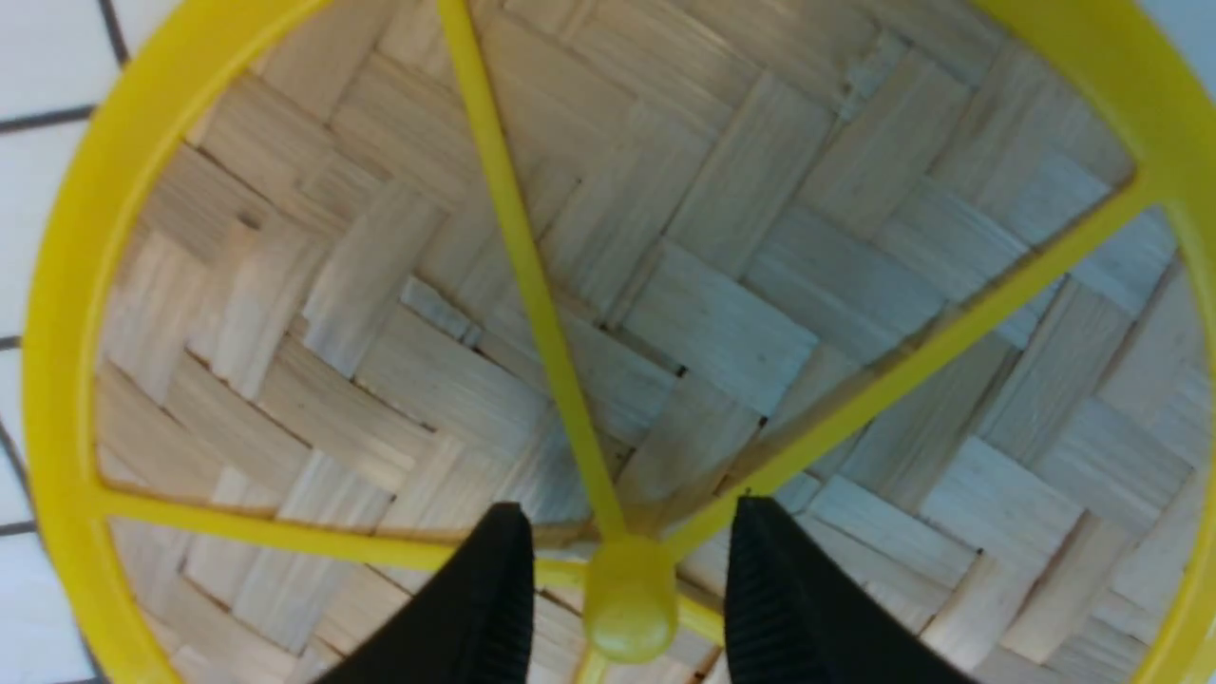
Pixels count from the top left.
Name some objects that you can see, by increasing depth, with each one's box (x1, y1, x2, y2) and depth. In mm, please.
- yellow plastic wheel: [24, 0, 1216, 684]; 123 mm
- woven bamboo basket: [89, 0, 1211, 684]; 126 mm

